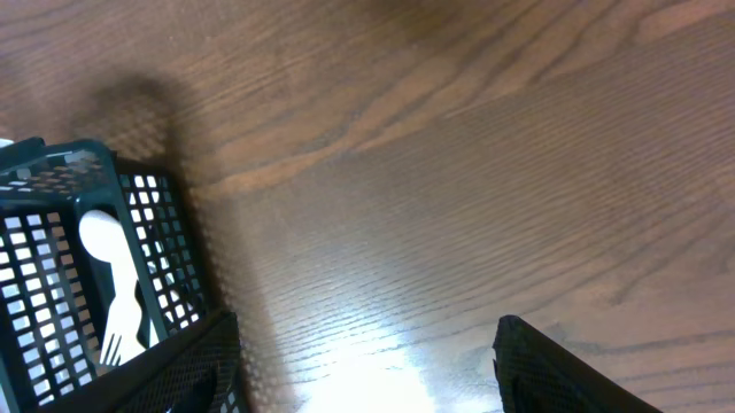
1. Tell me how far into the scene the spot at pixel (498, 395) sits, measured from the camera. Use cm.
29.9 cm from the camera.
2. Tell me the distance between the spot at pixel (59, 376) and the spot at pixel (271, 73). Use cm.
Somewhere around 28.5 cm.
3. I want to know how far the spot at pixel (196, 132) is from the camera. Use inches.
Its depth is about 12.4 in.
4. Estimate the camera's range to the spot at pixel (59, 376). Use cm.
Roughly 28.0 cm from the viewpoint.
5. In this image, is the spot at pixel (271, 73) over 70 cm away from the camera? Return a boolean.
false
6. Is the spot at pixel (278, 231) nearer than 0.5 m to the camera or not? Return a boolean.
true
